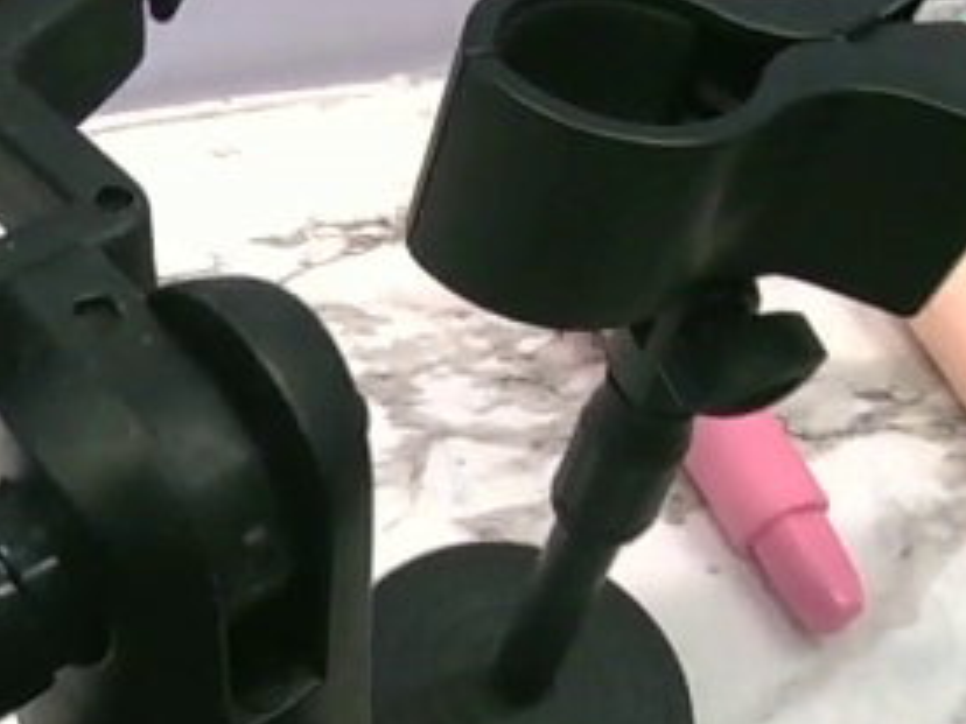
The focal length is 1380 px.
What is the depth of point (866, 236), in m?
0.228
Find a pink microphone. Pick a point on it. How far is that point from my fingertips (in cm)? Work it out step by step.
Where the fingertips would meet: pixel (220, 707), depth ~ 14.9 cm
Pink microphone: pixel (764, 498), depth ~ 42.8 cm
Forward = object depth - fingertip depth = 42.8 - 14.9 = 27.9 cm
Right of the fingertips ~ 15.8 cm
Down from the fingertips ~ -3.0 cm
Distance = sqrt(forward**2 + right**2 + down**2) = sqrt(27.9**2 + 15.8**2 + (-3.0)**2) = 32.2 cm
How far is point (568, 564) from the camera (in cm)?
33.0
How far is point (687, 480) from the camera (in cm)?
46.6
